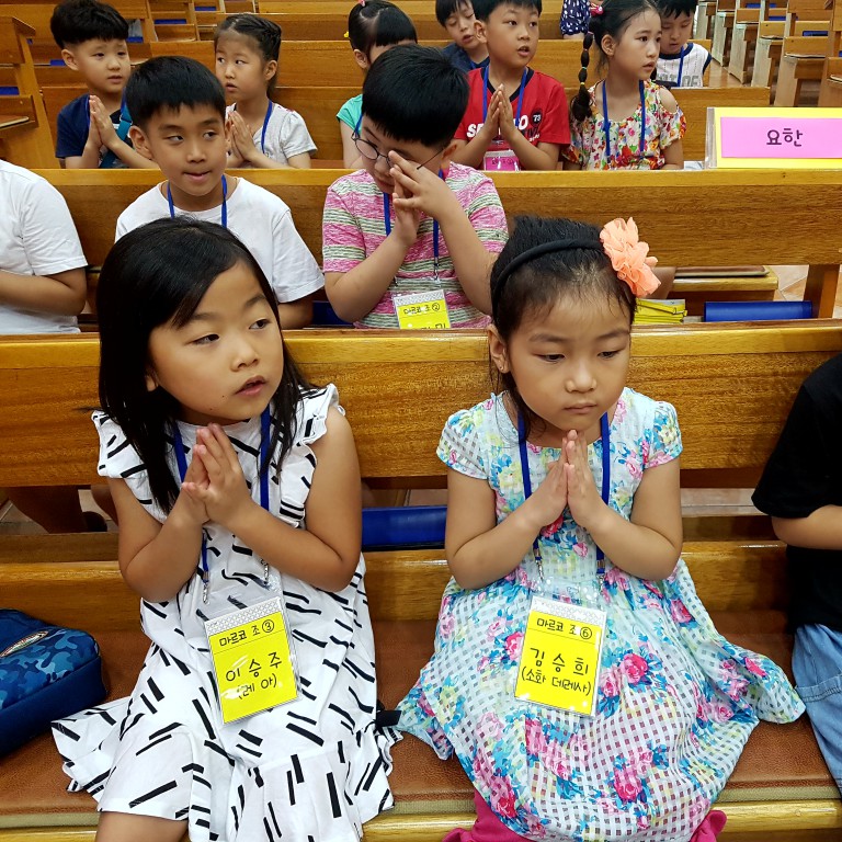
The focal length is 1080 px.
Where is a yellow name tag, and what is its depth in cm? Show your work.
Location: (251, 659)
Endpoints: (251, 714), (252, 605)
Size in pixels = sqrt((252 - 251)^2 + (714 - 605)^2) = 109 px
Physical size ≈ 12.2 cm
Distance = focal length * physical size / size in pixels = 1080 * 12.2 / 109 = 120.9 cm
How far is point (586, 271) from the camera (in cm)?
112.6
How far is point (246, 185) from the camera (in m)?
1.747
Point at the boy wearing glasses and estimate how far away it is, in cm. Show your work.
Location: (411, 206)
Endpoints: (411, 45), (411, 326)
Size in pixels = 326 - 45 = 281 px
Physical size ≈ 41.6 cm
Distance = focal length * physical size / size in pixels = 1080 * 41.6 / 281 = 159.9 cm
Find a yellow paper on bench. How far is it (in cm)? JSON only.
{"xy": [783, 138], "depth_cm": 182.9}
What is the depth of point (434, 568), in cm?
137.8
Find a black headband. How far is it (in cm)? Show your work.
Location: (542, 252)
Endpoints: (492, 284), (599, 240)
Size in pixels = sqrt((599 - 492)^2 + (284 - 240)^2) = 116 px
Physical size ≈ 12.2 cm
Distance = focal length * physical size / size in pixels = 1080 * 12.2 / 116 = 113.6 cm
